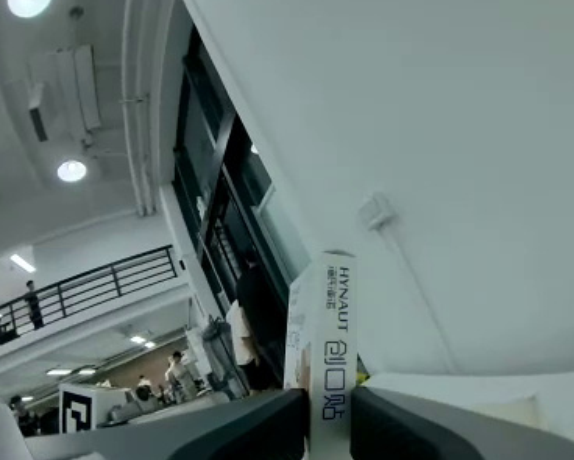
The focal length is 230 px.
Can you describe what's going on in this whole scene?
Two dark gripper fingers hold a narrow, light-coloured carton with printed lettering in front of a pale wall. The view is tilted, showing dark-framed windows, ceiling lights and an upper walkway with a black railing. Several people are standing or gathered in the background.

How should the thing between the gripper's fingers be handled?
Squeeze it gently, since it looks like a light carton that could crush or crease.

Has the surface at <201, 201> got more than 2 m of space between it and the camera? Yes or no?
yes

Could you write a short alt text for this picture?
A gripper holds a slim white printed carton in a tall indoor space with a railed upper level and people in the background.

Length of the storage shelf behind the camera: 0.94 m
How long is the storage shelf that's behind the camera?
0.94 m

